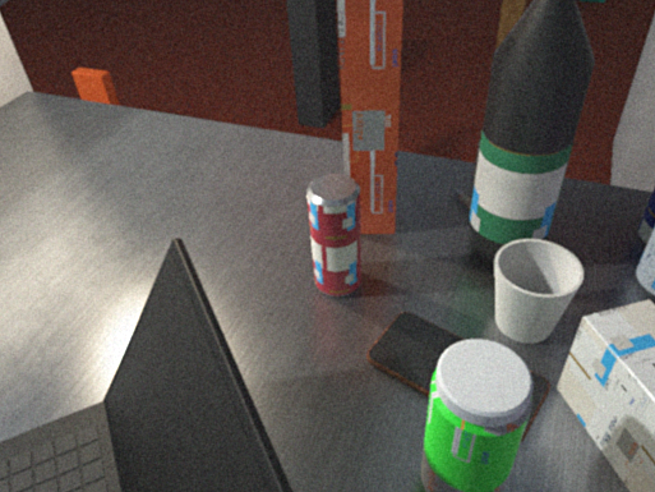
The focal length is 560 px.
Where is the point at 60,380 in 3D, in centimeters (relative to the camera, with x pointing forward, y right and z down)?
(55.7, -27.0, 13.6)

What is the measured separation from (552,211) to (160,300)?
0.412 metres

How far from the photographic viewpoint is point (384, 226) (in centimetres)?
69.2

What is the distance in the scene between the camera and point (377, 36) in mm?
535

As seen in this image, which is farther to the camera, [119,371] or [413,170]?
[413,170]

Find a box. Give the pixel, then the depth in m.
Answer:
[370,69], 0.557 m

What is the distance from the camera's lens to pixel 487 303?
0.606m

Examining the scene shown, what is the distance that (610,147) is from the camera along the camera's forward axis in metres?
2.079

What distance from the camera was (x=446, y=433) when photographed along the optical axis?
0.377 metres

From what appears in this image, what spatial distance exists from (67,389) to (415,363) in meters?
0.346

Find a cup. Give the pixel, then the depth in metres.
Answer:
(536, 276), 0.578 metres

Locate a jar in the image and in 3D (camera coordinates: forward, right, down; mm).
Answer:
(474, 426), at (358, 93, 114)

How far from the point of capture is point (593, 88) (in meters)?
2.424

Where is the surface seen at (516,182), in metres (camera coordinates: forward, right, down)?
(0.561, 0.188, -0.064)

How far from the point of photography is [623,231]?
0.680 meters

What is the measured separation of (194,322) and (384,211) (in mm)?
339

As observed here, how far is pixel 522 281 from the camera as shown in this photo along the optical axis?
1.923 feet

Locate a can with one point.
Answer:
(336, 233)

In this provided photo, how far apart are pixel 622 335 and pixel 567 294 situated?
0.070 meters
